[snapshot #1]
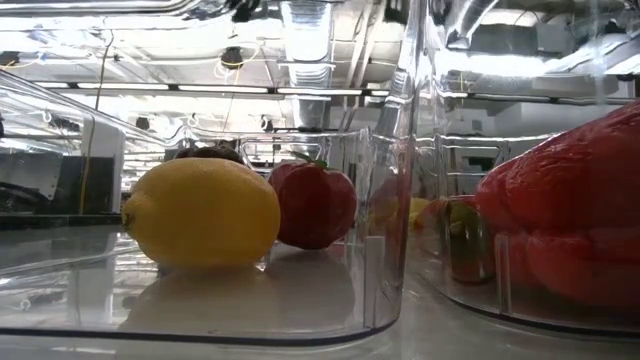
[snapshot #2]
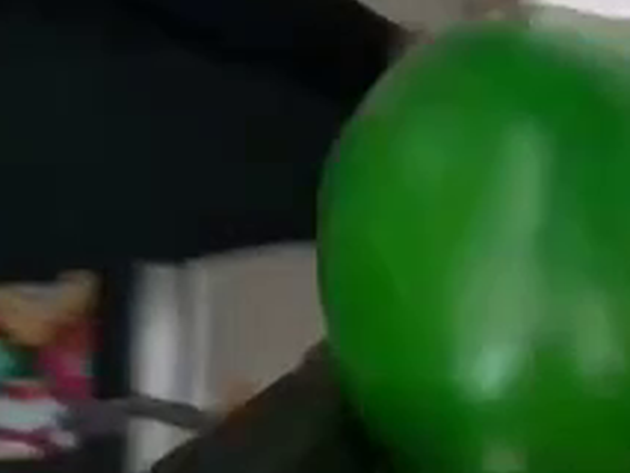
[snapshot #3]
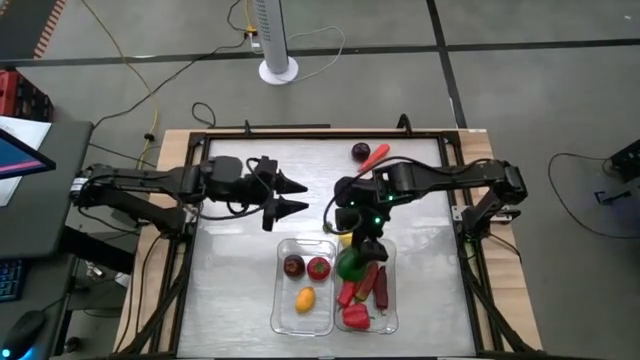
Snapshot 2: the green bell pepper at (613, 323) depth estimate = 3 in
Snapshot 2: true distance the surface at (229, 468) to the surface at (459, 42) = 2 in
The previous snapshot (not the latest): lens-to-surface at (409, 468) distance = 4 in
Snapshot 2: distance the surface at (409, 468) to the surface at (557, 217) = 1 in
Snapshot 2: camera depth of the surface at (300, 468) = 3 in
